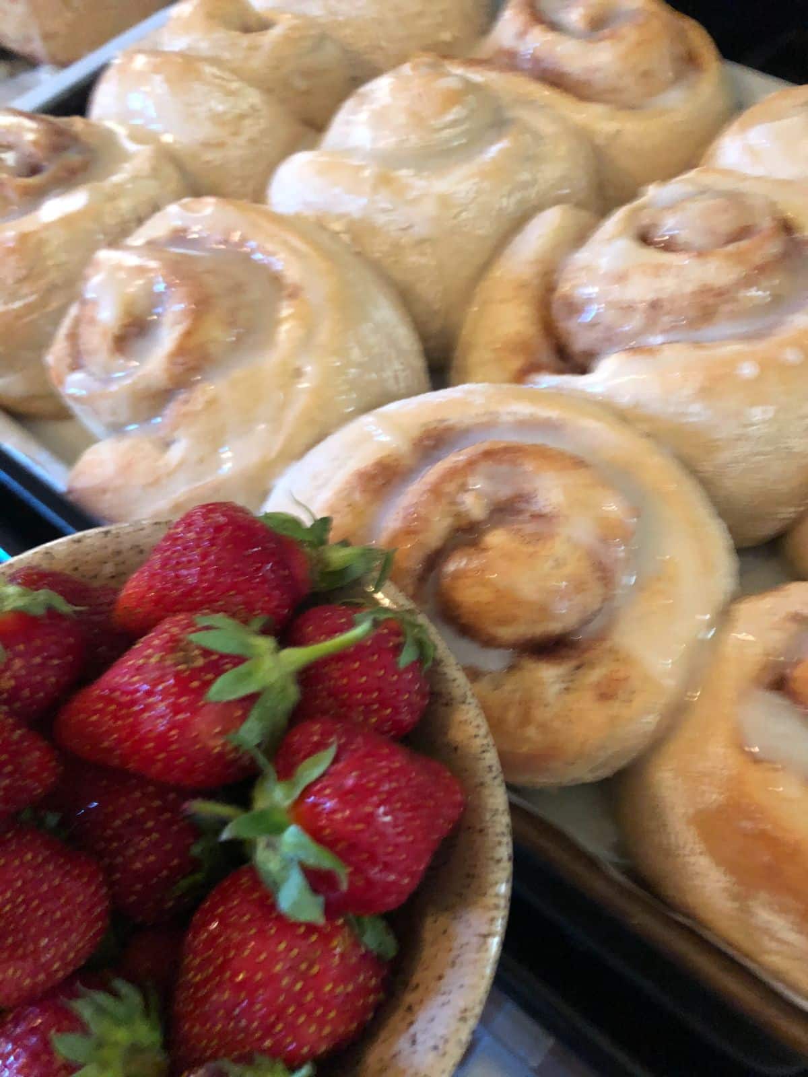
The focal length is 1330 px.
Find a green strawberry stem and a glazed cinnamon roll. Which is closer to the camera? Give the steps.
Green strawberry stem: at (264, 674), depth ≈ 23.3 cm
Glazed cinnamon roll: at (534, 560), depth ≈ 31.5 cm
Compare the depths: 23.3 < 31.5
Answer: green strawberry stem
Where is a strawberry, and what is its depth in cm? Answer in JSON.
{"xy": [190, 700], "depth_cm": 23.2}
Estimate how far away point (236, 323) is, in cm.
36.1
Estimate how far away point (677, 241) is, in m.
0.370
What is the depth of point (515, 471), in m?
0.327
